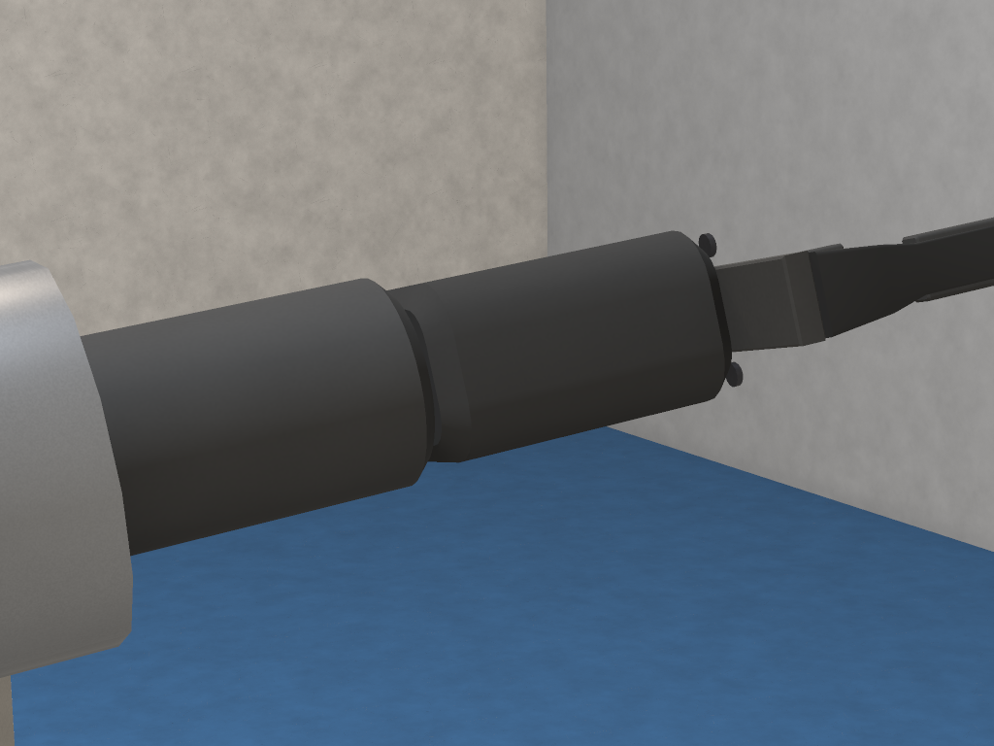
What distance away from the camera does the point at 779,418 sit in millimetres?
4174

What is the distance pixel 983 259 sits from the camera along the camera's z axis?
40.9cm

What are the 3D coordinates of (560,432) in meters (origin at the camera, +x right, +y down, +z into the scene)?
(0.012, 0.012, 0.393)

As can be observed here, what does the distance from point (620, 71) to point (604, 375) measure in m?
4.216

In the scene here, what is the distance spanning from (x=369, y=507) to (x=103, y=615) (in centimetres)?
369.1

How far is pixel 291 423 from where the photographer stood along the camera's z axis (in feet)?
1.212

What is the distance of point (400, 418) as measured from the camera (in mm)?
378

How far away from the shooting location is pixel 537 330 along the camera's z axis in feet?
1.263

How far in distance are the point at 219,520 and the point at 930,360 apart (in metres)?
3.498

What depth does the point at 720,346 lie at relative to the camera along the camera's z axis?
40.0 cm

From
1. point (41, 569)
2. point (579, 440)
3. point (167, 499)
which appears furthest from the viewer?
point (579, 440)

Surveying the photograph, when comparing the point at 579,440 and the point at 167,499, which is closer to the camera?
the point at 167,499

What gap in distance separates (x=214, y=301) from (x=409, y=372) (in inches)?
163.06

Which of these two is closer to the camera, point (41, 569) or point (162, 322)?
point (41, 569)

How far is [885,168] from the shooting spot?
3.815 metres

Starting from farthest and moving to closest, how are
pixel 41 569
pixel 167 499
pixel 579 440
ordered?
pixel 579 440 → pixel 167 499 → pixel 41 569

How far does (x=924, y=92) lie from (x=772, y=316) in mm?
3430

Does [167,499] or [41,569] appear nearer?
[41,569]

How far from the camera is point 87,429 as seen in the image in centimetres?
34.1

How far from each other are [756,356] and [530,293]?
12.702 ft

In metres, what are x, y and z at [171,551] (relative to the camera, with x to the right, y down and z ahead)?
(-0.600, 0.328, 3.735)

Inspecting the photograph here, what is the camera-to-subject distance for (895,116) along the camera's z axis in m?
3.777

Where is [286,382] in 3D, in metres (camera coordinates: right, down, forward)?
(-0.038, 0.002, 0.370)
